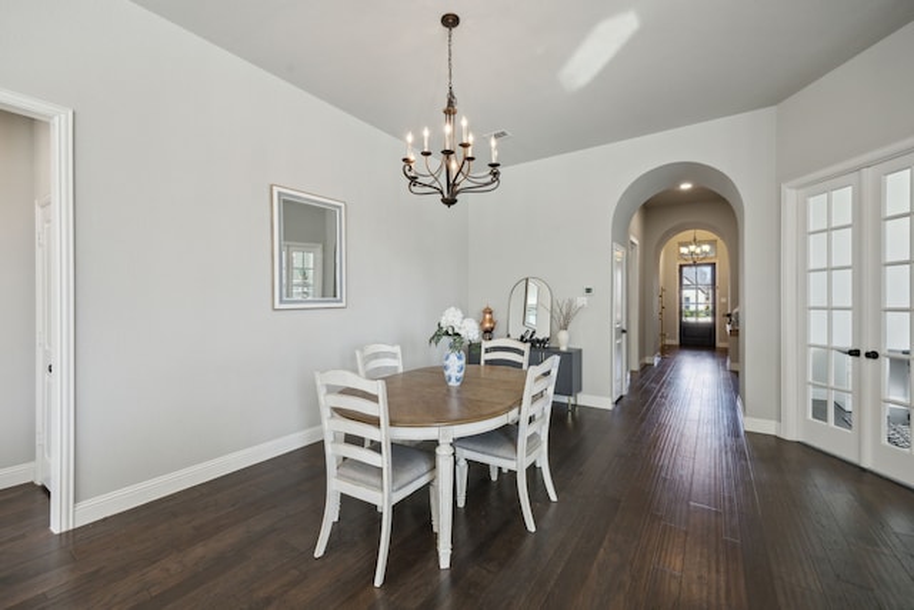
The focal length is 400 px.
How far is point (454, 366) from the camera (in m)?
2.480
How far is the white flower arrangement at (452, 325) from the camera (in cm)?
246.5
